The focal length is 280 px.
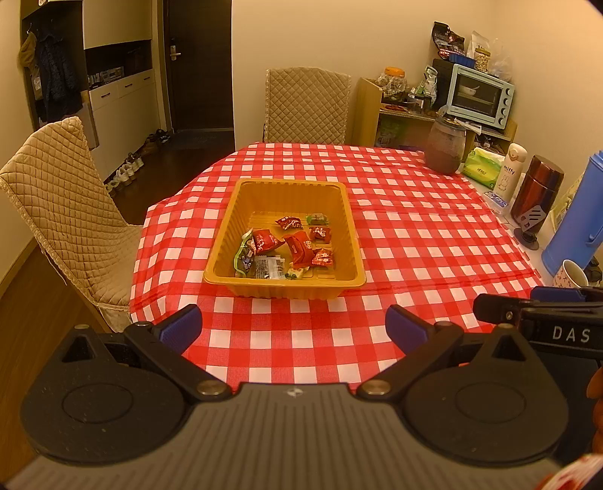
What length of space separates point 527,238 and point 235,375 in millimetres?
745

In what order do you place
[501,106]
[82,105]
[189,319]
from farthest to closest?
[82,105] > [501,106] > [189,319]

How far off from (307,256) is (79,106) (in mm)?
2285

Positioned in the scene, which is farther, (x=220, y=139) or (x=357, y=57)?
(x=220, y=139)

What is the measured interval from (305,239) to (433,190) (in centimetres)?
45.0

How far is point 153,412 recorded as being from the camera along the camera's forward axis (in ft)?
0.153

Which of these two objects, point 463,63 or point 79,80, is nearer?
point 463,63

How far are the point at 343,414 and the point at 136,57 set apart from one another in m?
3.337

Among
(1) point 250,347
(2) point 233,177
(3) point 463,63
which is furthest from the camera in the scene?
(3) point 463,63

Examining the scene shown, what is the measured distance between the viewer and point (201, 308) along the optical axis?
1.270 ft

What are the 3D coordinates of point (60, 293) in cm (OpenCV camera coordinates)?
(-139.7, 33.6, 122.4)

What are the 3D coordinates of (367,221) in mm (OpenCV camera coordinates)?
(152, -33, 568)

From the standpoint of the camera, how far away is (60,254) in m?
0.634

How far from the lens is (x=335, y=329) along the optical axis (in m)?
0.373

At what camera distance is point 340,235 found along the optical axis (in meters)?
0.476

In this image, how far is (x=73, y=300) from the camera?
120.9 centimetres

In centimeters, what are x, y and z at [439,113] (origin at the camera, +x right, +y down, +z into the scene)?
(79.9, -68.0, 128.4)

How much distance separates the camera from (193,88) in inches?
110.85

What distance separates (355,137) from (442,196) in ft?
3.329

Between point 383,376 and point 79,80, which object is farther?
point 79,80

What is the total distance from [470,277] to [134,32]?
126.31 inches

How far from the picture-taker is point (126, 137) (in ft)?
7.370

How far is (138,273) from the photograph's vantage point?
0.486 meters
